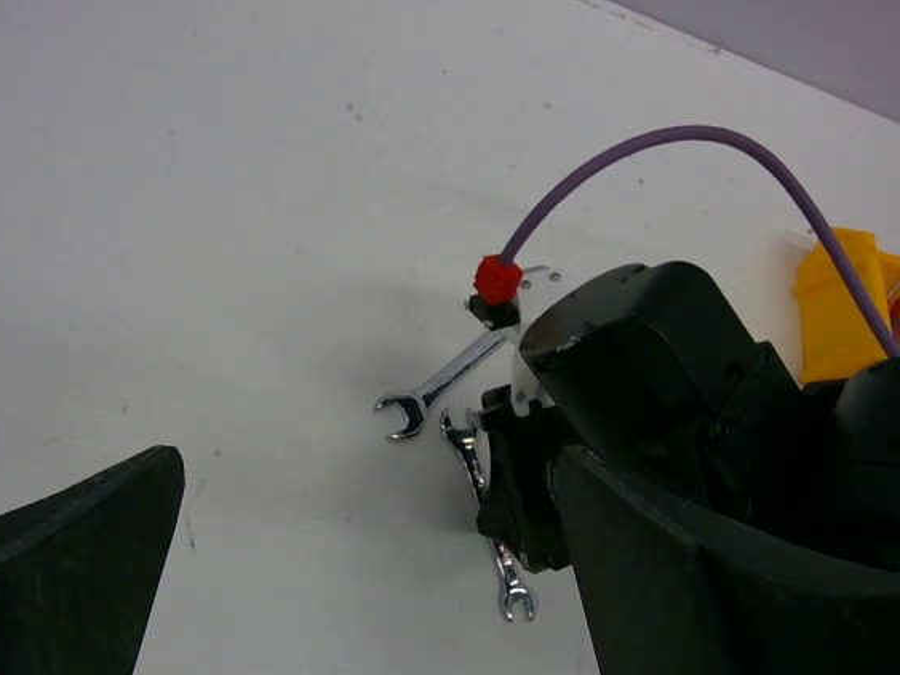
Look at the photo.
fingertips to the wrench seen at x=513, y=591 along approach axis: 0.08 m
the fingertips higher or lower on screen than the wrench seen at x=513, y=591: higher
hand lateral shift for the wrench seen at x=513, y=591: 0.09 m to the right
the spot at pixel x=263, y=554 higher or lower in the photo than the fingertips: lower
